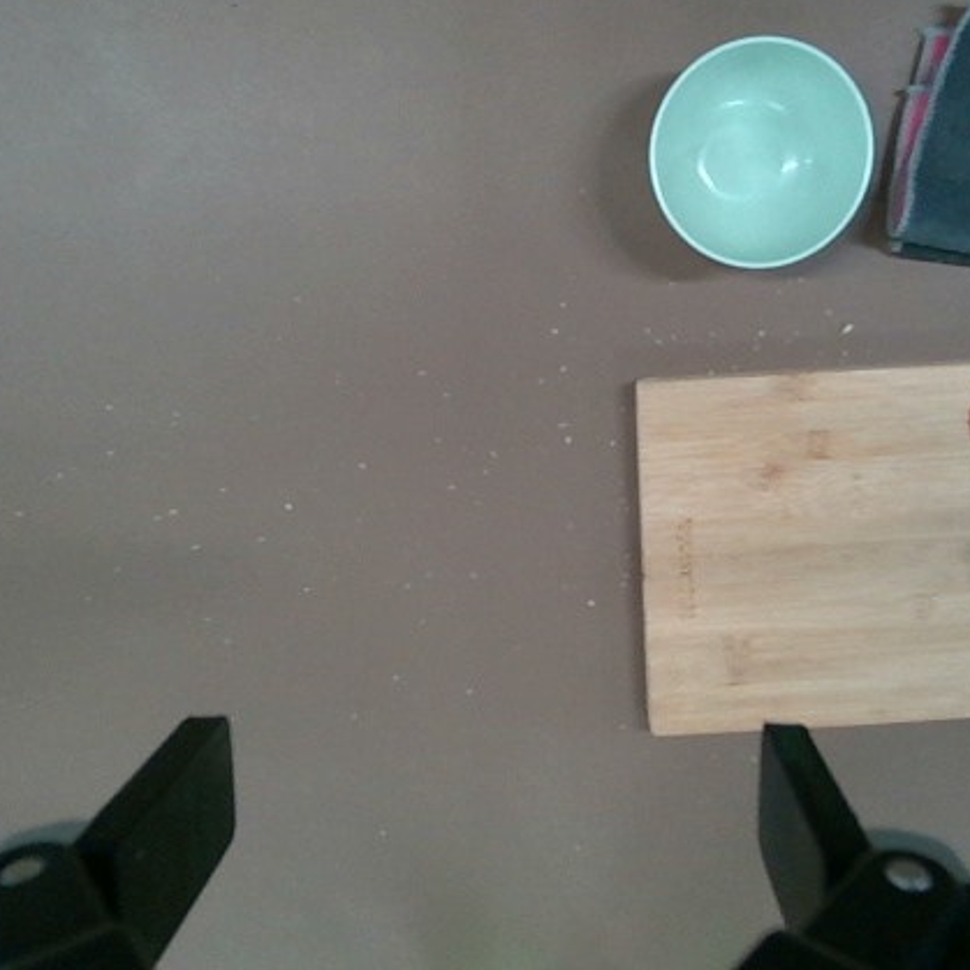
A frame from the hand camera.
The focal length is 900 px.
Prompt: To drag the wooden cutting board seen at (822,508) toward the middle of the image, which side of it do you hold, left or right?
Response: left

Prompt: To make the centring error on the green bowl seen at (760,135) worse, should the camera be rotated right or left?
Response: left

